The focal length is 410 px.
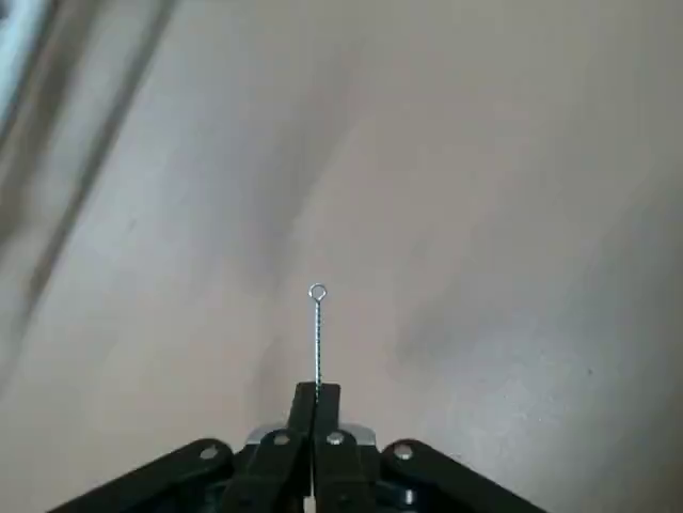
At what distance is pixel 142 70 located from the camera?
0.624ft

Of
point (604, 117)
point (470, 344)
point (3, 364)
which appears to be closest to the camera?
point (604, 117)

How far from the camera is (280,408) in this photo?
0.743 ft

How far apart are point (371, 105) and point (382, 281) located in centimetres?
8.3

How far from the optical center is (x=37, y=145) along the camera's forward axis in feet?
0.658

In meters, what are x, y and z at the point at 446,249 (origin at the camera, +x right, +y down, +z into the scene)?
(0.050, -0.004, 0.200)

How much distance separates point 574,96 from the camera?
0.181 m

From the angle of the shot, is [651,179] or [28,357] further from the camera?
[28,357]

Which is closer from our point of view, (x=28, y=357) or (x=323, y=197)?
(x=323, y=197)

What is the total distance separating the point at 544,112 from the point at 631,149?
0.043 meters

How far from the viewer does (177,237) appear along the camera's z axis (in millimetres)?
208

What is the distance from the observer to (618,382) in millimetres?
210

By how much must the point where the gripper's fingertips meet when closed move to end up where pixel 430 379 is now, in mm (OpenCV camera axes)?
(55, 9, 61)

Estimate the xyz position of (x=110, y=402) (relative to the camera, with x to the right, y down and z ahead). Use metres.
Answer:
(-0.132, 0.082, 0.233)

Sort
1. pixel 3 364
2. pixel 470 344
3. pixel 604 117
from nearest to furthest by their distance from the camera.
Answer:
pixel 604 117, pixel 470 344, pixel 3 364

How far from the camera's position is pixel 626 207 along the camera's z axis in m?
0.190

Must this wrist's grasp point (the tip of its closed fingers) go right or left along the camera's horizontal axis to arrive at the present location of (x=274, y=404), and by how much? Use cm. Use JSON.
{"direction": "left", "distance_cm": 2.9}

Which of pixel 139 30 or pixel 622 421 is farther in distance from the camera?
pixel 622 421

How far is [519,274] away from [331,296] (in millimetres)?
93

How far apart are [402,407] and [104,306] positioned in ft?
0.554

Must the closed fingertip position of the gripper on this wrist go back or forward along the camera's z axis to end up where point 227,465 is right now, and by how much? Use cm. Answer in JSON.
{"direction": "back", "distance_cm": 5.6}

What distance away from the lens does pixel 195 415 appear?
0.758 feet

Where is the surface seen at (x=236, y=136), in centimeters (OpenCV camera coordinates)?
(-5.0, -5.7, 19.4)

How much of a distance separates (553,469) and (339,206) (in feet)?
0.604

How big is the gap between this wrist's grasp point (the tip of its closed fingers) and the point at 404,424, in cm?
8.8

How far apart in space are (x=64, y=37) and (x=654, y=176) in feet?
0.909

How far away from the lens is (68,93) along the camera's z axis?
195mm
